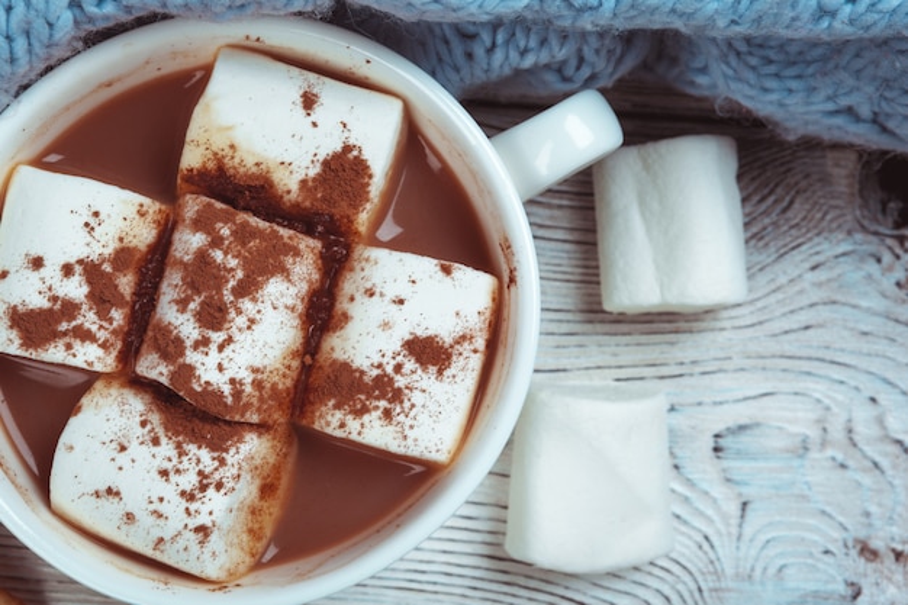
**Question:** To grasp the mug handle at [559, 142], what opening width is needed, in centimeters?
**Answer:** 1.1

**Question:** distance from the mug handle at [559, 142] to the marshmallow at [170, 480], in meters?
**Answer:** 0.081

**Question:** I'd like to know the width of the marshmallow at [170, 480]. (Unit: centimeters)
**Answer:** 2.4

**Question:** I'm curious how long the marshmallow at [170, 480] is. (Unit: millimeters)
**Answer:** 36

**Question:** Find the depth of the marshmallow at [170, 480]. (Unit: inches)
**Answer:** 10.5

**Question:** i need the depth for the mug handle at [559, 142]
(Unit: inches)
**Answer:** 10.7

